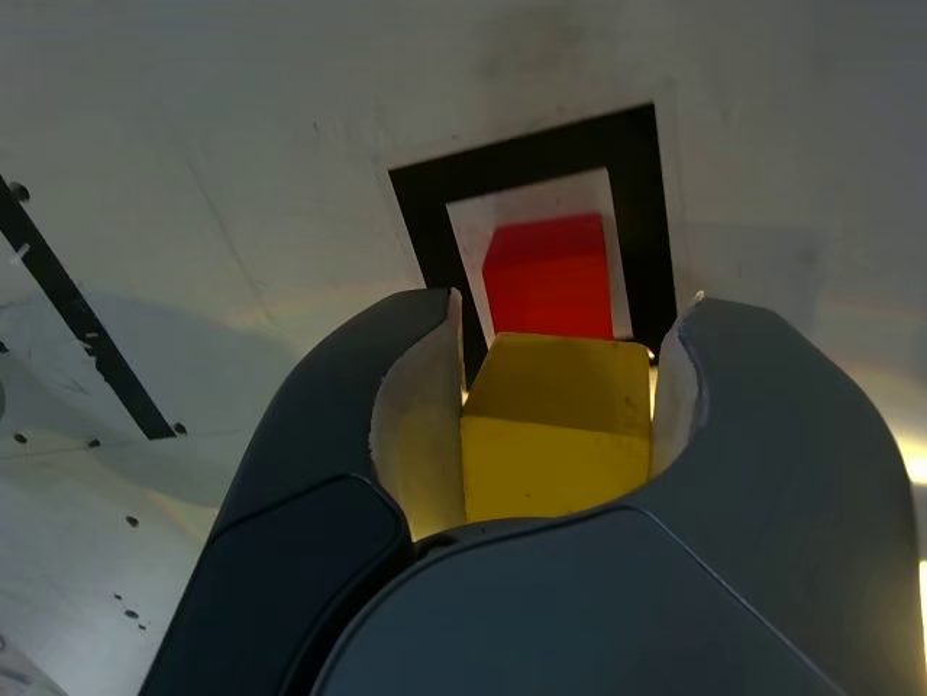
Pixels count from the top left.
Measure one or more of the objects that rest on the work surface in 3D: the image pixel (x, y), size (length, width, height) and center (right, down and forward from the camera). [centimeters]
red cube: [551, 277]; [3.9, 2.9, 4.2]; [3.1, -2.6, 20.3] cm

